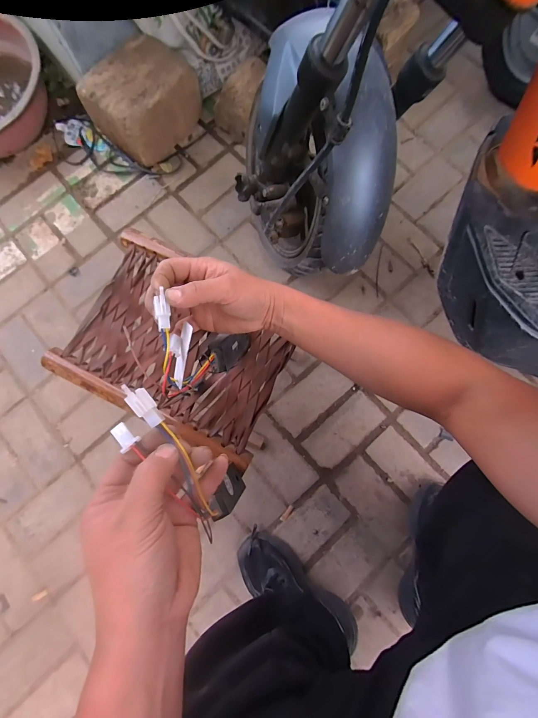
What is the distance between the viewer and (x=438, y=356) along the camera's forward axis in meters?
0.289

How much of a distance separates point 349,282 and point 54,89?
3.298ft

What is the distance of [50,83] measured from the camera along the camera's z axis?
0.839m

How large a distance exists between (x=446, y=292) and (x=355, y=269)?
0.475 ft

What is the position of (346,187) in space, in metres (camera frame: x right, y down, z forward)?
(0.108, -0.238, 0.407)

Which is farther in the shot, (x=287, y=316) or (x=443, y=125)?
(x=443, y=125)

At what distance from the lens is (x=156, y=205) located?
0.771 m

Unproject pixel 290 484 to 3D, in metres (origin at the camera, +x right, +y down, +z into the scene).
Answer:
(0.047, 0.274, 0.645)

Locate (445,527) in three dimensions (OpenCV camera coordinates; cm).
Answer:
(20.4, 19.5, 34.1)

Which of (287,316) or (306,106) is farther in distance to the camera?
(306,106)

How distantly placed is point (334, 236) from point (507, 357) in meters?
0.315

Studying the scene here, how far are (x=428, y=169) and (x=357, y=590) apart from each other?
979 mm

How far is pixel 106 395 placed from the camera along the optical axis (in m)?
0.395

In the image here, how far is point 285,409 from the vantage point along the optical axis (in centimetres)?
67.4

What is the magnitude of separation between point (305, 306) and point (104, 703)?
0.310 meters

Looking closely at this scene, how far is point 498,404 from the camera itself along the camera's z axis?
0.262 metres

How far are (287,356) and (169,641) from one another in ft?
0.976

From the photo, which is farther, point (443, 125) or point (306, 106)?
point (443, 125)

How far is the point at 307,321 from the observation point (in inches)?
12.34

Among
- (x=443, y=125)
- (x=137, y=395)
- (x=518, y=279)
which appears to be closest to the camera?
(x=137, y=395)

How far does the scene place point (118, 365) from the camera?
16.04 inches

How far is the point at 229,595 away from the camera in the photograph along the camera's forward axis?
602 mm

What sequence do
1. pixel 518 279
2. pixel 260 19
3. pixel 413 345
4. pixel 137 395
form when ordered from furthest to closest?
pixel 260 19 → pixel 518 279 → pixel 413 345 → pixel 137 395
